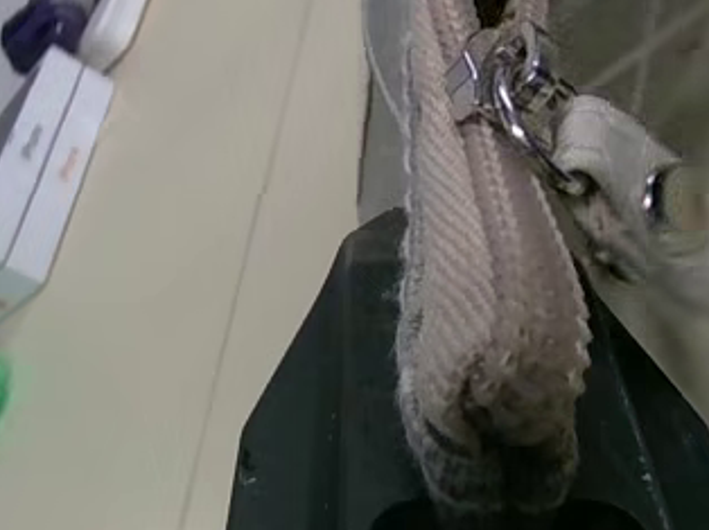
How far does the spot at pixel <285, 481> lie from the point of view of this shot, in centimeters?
Roughly 6.5 cm.
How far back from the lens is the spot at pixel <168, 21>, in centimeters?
That's 60.9 cm.
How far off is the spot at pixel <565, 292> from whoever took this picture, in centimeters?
I'd estimate 6.1 cm.
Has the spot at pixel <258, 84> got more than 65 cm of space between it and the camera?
No.
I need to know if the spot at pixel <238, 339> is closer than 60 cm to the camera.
Yes.
